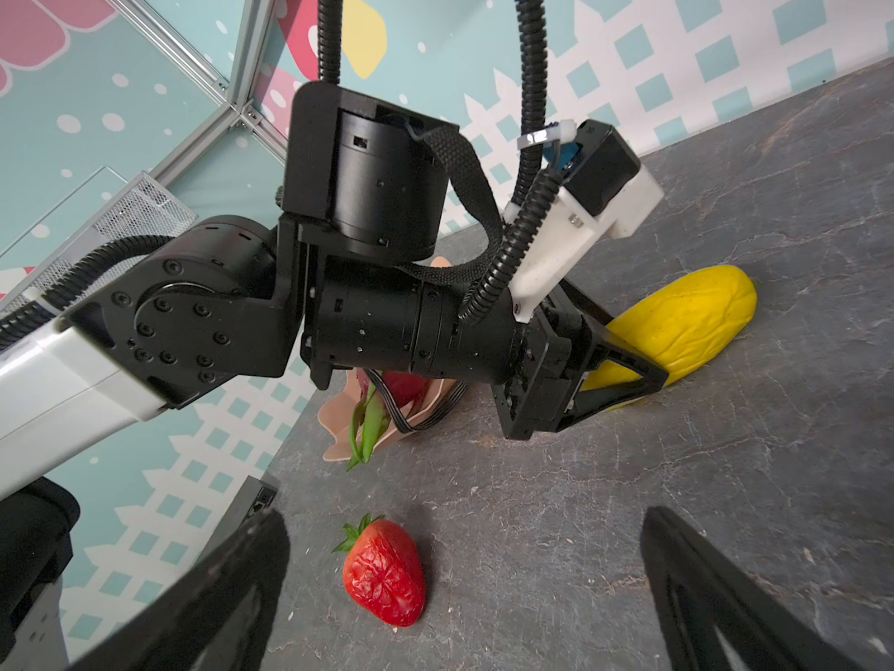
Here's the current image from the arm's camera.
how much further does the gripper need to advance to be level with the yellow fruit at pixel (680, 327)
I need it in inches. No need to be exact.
5
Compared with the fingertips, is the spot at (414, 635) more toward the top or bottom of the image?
bottom
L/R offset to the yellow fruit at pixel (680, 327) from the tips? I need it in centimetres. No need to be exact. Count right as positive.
+13
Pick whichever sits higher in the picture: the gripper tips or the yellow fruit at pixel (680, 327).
the yellow fruit at pixel (680, 327)
